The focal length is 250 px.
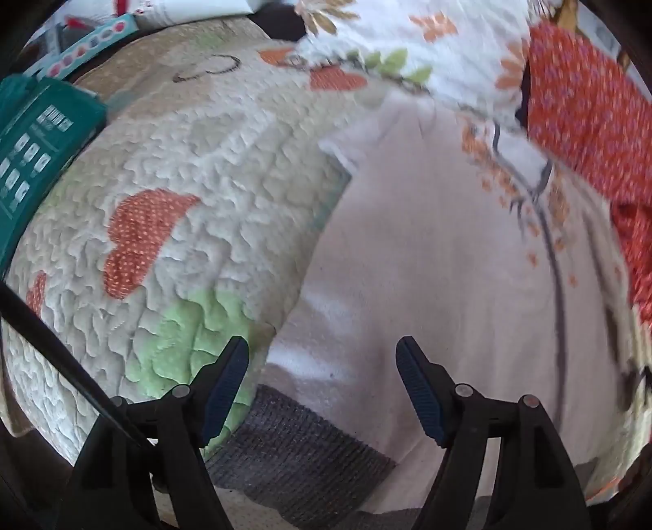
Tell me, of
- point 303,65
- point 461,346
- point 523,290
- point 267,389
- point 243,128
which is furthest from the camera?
point 303,65

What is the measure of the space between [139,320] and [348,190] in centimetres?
17.1

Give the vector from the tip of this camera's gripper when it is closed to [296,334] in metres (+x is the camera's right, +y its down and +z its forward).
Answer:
(-0.014, -0.002, 0.001)

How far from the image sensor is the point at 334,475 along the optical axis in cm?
10.1

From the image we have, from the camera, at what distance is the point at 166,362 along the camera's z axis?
0.369 ft

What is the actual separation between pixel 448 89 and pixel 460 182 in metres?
0.210

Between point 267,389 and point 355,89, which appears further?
point 355,89

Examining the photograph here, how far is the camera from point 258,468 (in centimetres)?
9.8

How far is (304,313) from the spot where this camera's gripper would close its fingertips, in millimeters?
18

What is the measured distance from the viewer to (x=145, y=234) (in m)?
0.143

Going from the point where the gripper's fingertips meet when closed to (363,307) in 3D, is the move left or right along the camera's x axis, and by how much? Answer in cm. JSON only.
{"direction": "right", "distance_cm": 2.4}

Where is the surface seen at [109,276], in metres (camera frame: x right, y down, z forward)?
(-0.146, 0.002, 0.126)

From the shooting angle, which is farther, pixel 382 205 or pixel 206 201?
pixel 382 205

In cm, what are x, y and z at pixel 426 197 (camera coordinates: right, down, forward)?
(9.0, -6.6, 19.8)

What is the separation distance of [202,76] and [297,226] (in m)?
0.297

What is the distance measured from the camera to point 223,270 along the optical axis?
142 millimetres

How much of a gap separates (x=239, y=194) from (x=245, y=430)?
0.153 metres

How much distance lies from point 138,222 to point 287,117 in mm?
172

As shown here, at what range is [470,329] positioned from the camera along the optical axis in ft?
0.494

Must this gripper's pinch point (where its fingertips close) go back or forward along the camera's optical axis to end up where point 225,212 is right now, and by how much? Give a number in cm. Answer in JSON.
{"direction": "forward", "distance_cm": 2.9}

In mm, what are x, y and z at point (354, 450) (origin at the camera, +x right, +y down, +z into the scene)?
(17, 94, 109)

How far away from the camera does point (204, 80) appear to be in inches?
9.24

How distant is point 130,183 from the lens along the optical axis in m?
0.158

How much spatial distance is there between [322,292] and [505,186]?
263mm

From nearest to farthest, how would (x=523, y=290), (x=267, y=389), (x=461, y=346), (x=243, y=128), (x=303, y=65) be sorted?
(x=267, y=389) < (x=461, y=346) < (x=523, y=290) < (x=243, y=128) < (x=303, y=65)

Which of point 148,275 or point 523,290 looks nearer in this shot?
point 148,275

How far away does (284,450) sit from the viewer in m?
0.105
